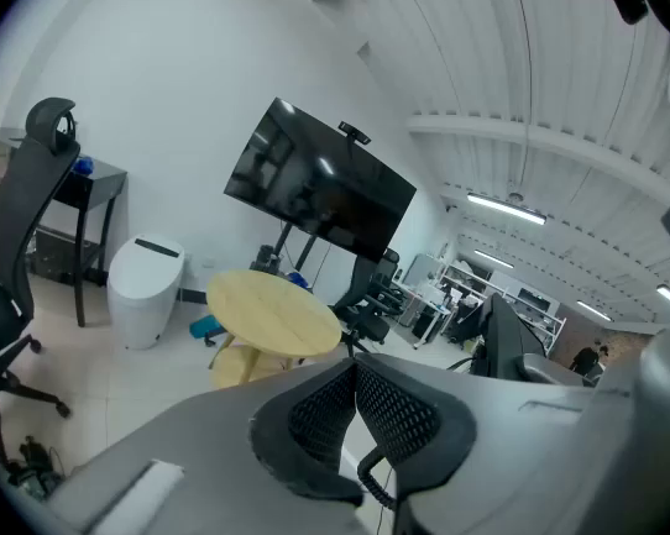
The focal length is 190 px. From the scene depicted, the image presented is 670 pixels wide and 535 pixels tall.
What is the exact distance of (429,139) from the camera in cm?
191.3

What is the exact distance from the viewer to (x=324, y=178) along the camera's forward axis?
3.548 feet

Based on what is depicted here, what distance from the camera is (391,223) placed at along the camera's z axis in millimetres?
1279

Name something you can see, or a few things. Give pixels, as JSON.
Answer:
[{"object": "coiled black cord", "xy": [376, 488]}]

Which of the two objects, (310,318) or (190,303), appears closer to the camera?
(310,318)

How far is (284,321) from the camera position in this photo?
2.150 feet

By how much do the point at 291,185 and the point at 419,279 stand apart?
274.8 centimetres

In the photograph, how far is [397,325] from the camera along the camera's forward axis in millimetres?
3083

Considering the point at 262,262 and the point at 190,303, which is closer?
the point at 262,262

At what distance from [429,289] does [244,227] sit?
2485 mm

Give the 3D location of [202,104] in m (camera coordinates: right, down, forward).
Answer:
(-0.843, -0.981, 0.772)

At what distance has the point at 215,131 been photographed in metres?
0.913

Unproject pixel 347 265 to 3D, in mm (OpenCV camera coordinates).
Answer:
(155, -28, 2220)

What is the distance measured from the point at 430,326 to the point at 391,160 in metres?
2.391

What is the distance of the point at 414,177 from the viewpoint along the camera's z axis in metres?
2.261

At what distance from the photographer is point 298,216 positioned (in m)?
1.129

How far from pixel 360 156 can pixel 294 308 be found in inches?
39.26
